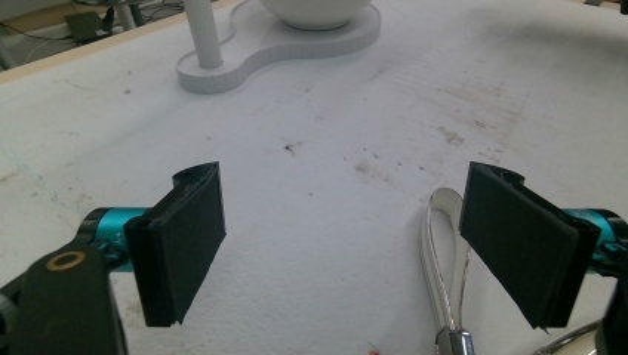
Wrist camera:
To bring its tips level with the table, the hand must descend 58 millimeters.
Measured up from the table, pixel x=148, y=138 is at 0 millimeters.
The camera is 142 millimeters above the table.
